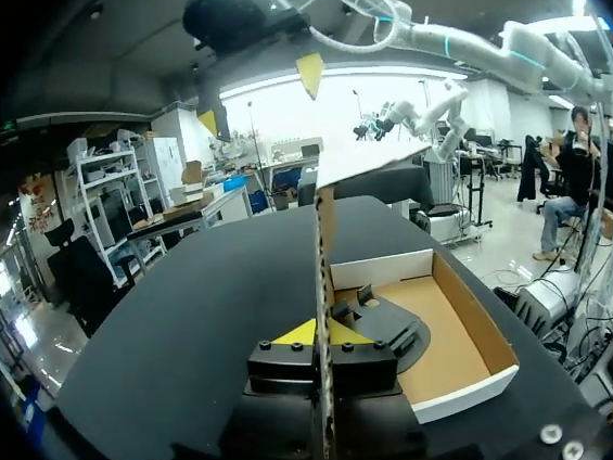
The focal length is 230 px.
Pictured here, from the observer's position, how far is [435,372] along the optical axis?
0.150 metres

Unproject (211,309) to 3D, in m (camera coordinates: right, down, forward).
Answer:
(-0.154, 0.125, 0.327)

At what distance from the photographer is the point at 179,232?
3.337 metres

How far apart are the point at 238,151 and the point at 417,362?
4.869m

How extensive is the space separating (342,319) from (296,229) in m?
0.378

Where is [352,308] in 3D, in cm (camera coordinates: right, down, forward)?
(5.1, 8.8, 24.3)

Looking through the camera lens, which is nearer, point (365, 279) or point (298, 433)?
point (298, 433)

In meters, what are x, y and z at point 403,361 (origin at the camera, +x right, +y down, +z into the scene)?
(0.089, 0.123, 0.174)

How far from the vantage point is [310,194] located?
1.189m

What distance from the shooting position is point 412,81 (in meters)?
3.886

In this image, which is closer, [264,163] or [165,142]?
[165,142]

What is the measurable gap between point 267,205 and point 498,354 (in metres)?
4.189

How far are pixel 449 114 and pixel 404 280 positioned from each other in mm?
1614

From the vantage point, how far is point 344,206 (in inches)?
26.88

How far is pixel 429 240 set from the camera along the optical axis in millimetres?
380

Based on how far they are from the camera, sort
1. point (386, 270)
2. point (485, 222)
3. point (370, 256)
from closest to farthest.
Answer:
point (386, 270) → point (370, 256) → point (485, 222)

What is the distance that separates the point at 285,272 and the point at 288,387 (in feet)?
1.070

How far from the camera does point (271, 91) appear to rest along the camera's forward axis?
158.71 inches

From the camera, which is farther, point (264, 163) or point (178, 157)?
point (264, 163)

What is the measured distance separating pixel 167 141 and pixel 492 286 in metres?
4.718

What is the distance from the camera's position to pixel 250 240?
57.9 cm

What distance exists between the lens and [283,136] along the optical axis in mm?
4365

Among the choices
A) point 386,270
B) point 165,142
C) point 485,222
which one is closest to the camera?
point 386,270
